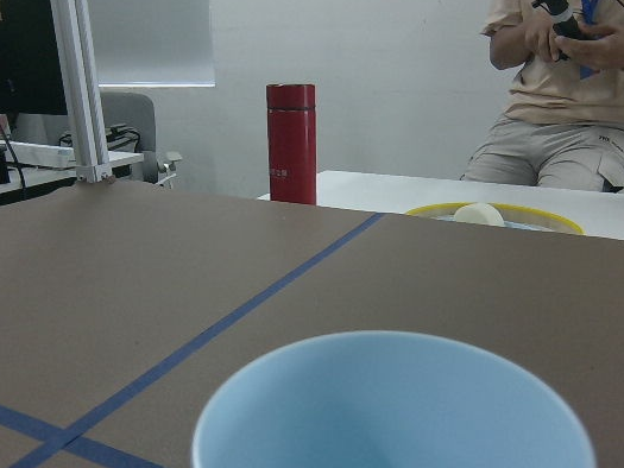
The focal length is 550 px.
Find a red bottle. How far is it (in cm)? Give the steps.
Location: (292, 164)
Edges: (269, 144), (315, 144)
Size in pixels = 315 - 269 = 46 px
True size ≈ 6.1 cm
Depth = focal length · true size / size in pixels = 550 · 6.1 / 46 = 72.9 cm
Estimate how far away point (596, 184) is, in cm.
120.0
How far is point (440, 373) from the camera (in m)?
0.162
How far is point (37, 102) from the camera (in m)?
1.423
